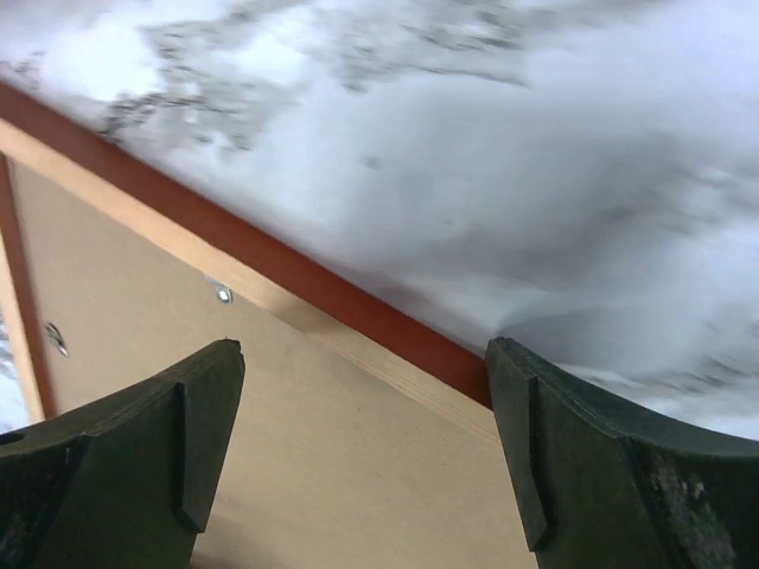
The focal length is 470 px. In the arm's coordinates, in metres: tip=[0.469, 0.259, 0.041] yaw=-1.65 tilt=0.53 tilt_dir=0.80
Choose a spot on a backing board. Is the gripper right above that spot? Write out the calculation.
Backing board: pixel (237, 464)
Going straight down, the gripper lands at: (365, 345)
Offset right in the image: about -0.092 m
Offset up in the image: about -0.126 m
Image right, in the arm's axes = (cos(yaw), sin(yaw)) = (cos(-1.65), sin(-1.65)) = (-0.079, -0.997)
Image up, in the arm's axes = (-sin(yaw), cos(yaw)) = (0.997, -0.079)
Move = offset right * image right + offset up * image up = -0.092 * (-0.079, -0.997) + (-0.126) * (0.997, -0.079) = (-0.118, 0.102) m
Goal = tip + move = (0.469, 0.259) + (-0.118, 0.102) = (0.351, 0.361) m
Length of the move = sqrt((-0.118)^2 + 0.102^2) = 0.156 m
Lined up (within 0.02 m)? 0.156 >= 0.02, so no
